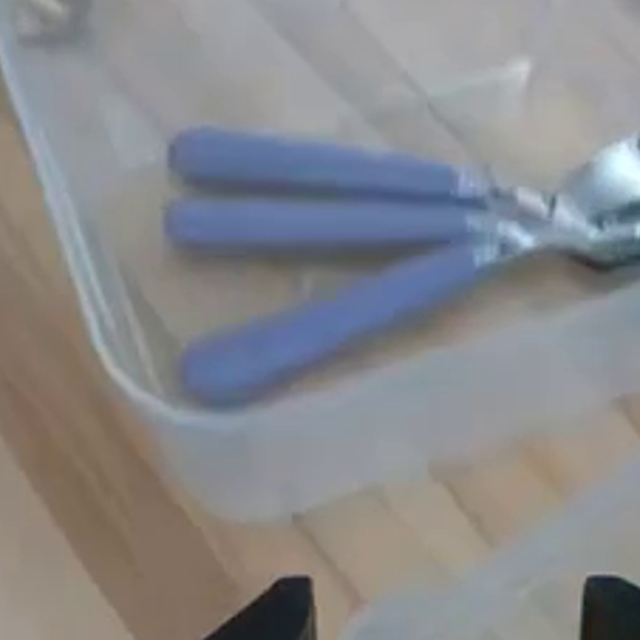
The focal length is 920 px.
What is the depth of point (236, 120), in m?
0.28
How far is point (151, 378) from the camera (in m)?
0.24
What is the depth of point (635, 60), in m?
0.31
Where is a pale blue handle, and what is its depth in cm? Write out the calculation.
Location: (216, 154)
Endpoints: (170, 152), (464, 176)
Size in the image = sqrt((464 - 170)^2 + (176 - 152)^2) = 295 px
True size: about 8.5 cm
Distance from the camera = focal length * true size / size in the image = 920 * 8.5 / 295 = 26.5 cm
